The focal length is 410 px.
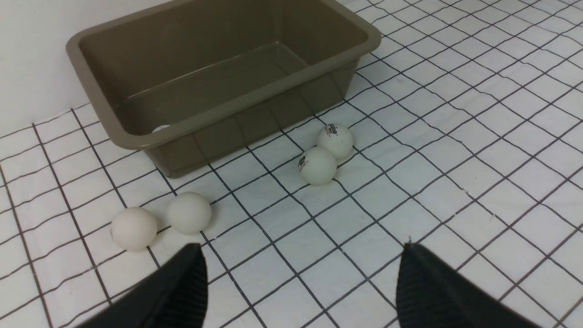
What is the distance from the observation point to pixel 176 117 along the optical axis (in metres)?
0.494

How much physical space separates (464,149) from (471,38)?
23.1 cm

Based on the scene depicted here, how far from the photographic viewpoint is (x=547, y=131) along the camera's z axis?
472 mm

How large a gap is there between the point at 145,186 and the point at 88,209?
0.195ft

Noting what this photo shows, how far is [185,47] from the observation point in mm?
526

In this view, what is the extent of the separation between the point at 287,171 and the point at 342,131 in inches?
2.86

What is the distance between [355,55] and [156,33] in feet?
0.805

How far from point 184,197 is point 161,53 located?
8.80 inches

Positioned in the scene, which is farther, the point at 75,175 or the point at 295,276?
the point at 75,175

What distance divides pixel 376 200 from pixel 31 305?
32.6cm

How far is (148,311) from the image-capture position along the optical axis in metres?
0.080

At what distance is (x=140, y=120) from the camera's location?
49.2 cm

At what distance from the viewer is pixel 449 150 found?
45.6cm

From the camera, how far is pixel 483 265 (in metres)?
0.366

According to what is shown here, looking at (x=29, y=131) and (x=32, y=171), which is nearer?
(x=32, y=171)

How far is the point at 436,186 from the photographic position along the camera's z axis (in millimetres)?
424

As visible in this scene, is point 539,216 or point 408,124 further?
point 408,124

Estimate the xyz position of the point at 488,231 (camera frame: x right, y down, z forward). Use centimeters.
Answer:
(18.3, 5.9, 38.8)

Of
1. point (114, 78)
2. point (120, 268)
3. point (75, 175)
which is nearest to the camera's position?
point (120, 268)

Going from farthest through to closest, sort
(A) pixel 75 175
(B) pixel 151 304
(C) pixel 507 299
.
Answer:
(A) pixel 75 175
(C) pixel 507 299
(B) pixel 151 304

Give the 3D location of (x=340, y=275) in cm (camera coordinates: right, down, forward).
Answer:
(4.2, 9.4, 36.2)

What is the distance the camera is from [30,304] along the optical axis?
13.95 inches

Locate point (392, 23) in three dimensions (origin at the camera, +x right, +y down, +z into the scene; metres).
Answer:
(0.151, -0.223, 0.632)
